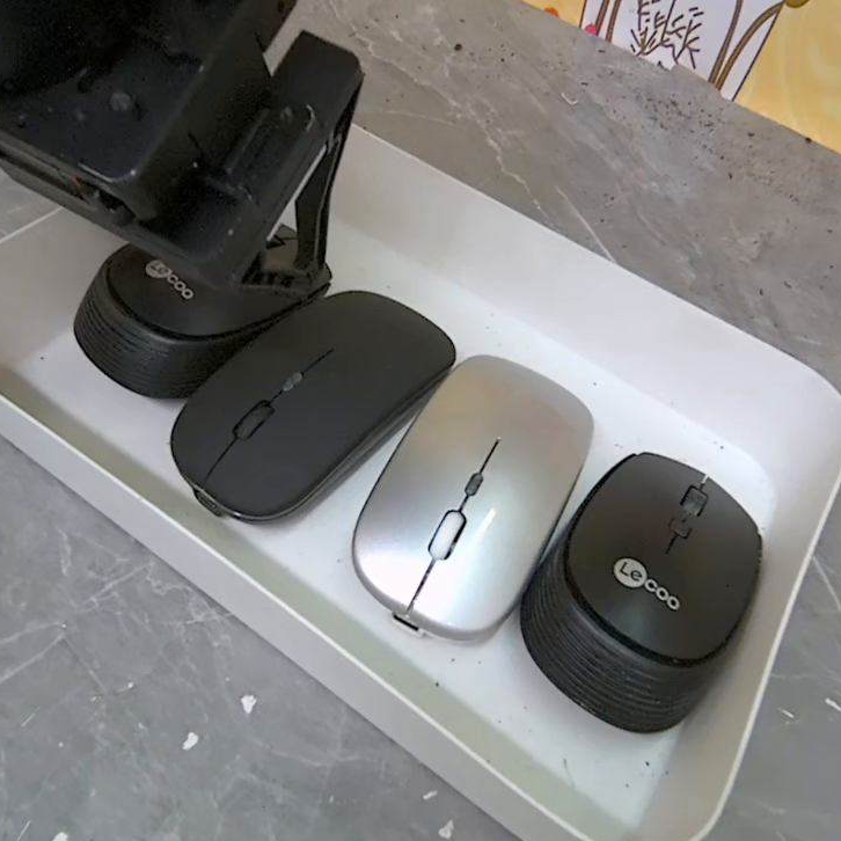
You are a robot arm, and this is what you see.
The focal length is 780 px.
Should a gripper that must stay clear of the silver mouse located at <472, 494> avoid moving left from the black Lecoo mouse located at <165, 333>, as seen by the camera?

no

Which way, right or left, would the flat black mouse located at <314, 406> travel in the picture if someone kicked it straight away from the silver mouse located at <472, 494>?

left

If I tell someone standing where the camera is to look right of the flat black mouse located at <314, 406> to find the black Lecoo mouse located at <165, 333>, is that correct advice?

no

Which way should a virtual pan shift the view, left or right, so that the white storage box located at <604, 780> drifts toward the edge?

left

